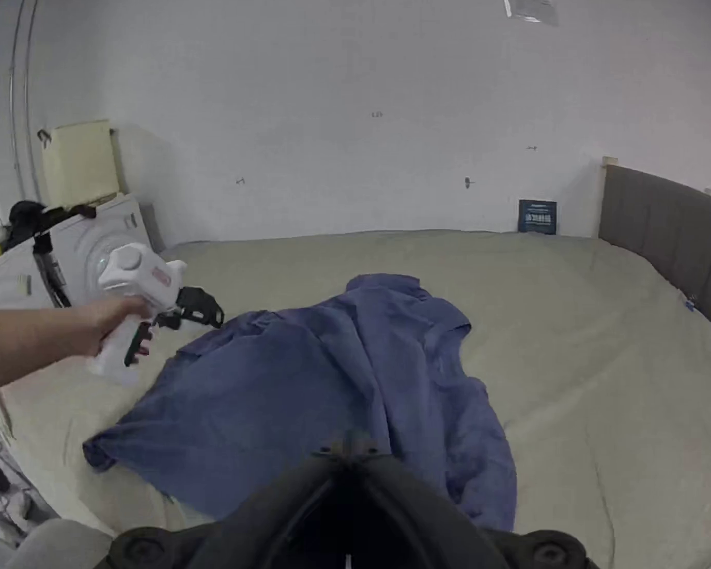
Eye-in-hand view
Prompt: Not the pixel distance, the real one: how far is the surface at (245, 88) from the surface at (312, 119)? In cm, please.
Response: 35 cm

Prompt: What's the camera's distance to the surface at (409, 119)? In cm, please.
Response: 101 cm

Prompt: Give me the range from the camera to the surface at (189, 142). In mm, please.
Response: 1185 mm

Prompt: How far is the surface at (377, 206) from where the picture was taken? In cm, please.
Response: 118 cm

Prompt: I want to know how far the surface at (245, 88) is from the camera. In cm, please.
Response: 104 cm

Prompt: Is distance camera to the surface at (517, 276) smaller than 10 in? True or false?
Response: false

